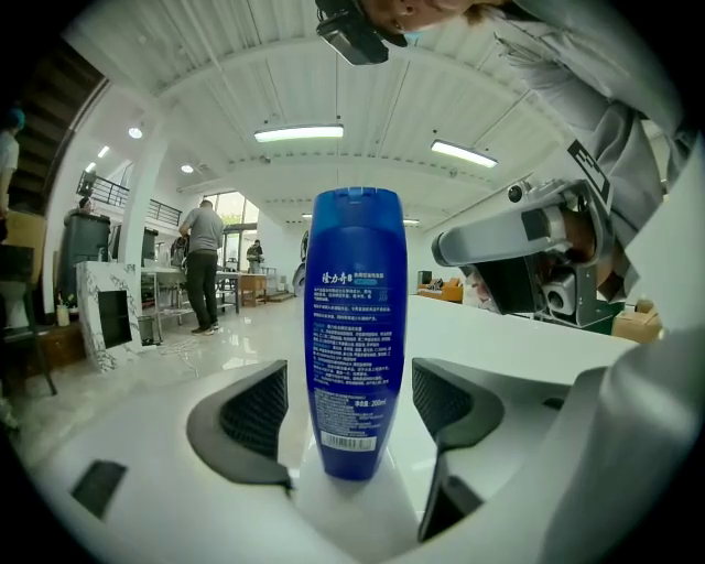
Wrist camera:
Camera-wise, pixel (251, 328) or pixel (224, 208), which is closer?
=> pixel (251, 328)
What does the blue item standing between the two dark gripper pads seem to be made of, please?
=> It seems to be made of plastic.
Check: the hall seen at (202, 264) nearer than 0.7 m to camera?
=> No
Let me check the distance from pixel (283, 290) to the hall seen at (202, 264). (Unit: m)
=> 3.97
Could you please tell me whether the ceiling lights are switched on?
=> Yes, the ceiling lights are switched on.
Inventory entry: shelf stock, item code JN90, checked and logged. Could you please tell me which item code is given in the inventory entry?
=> The item code given in the entry is JN90.
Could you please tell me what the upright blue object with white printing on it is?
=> A bottle
